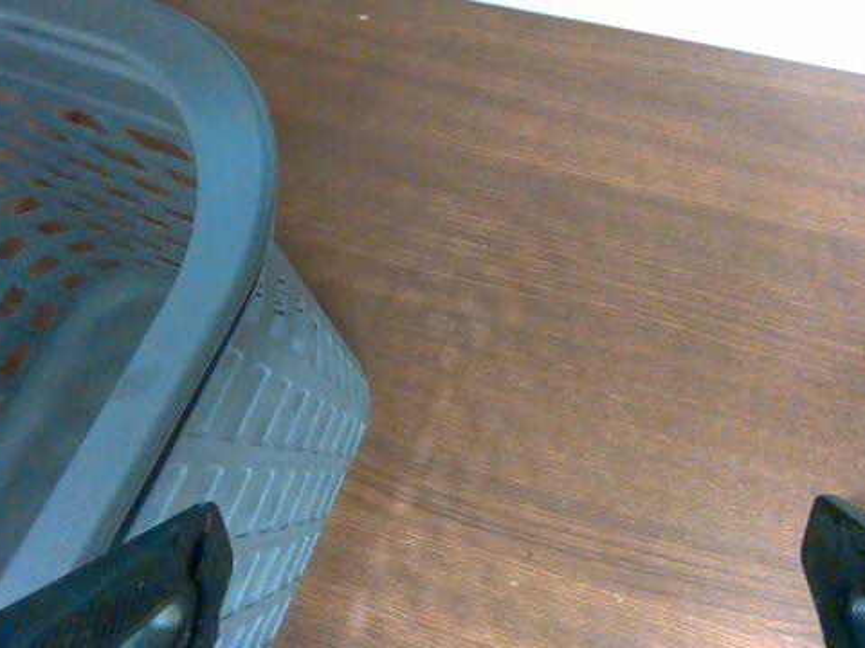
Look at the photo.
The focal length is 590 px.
depth to the grey perforated plastic basket at (125, 290): 41.0 cm
side shift to align with the grey perforated plastic basket at (125, 290): left 28.1 cm
